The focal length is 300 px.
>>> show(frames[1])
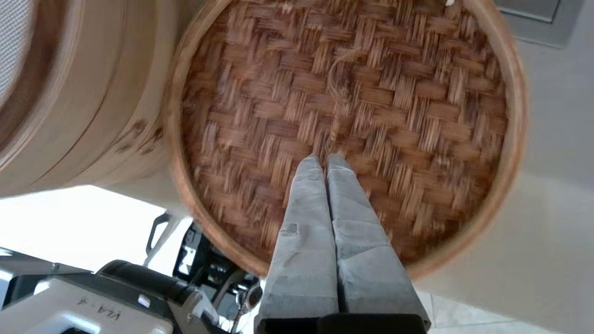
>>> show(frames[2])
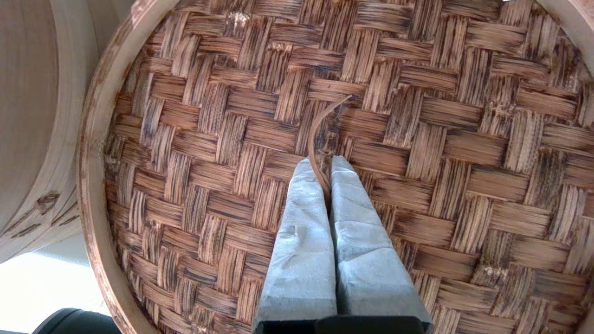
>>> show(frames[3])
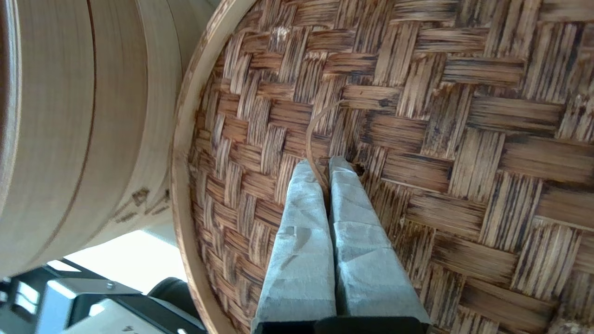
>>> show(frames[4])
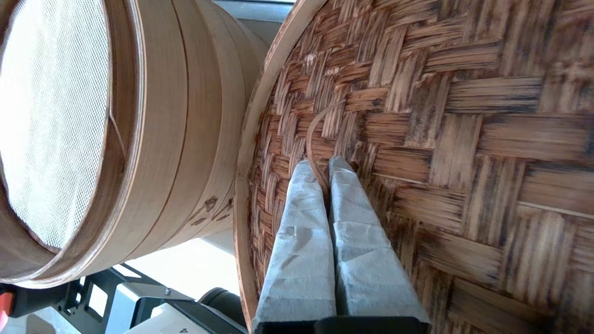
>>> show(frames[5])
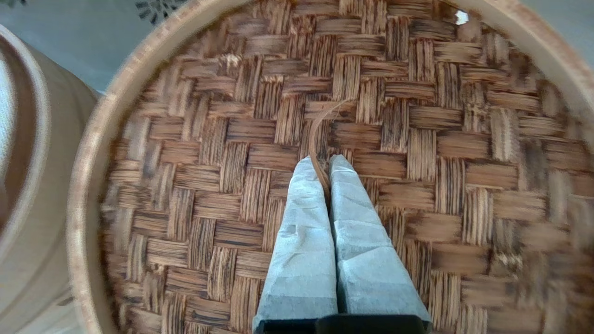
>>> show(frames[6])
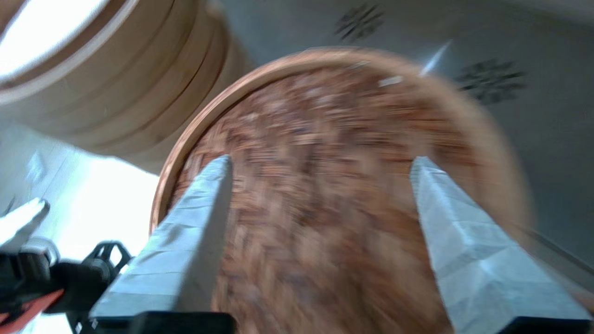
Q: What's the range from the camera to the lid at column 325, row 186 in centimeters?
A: 22.3 cm
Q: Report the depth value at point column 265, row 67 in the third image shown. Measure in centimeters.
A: 16.1 cm
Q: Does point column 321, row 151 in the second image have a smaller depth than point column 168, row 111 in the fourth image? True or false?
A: true
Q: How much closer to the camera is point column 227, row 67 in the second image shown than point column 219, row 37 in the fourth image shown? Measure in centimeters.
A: 6.8 cm
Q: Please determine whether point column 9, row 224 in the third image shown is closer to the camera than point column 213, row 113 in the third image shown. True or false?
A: true
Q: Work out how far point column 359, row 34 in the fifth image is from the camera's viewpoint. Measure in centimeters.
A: 15.4 cm
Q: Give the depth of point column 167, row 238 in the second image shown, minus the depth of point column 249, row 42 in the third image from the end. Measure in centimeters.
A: -9.6 cm
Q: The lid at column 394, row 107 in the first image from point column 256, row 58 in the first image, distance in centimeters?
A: 11.3 cm
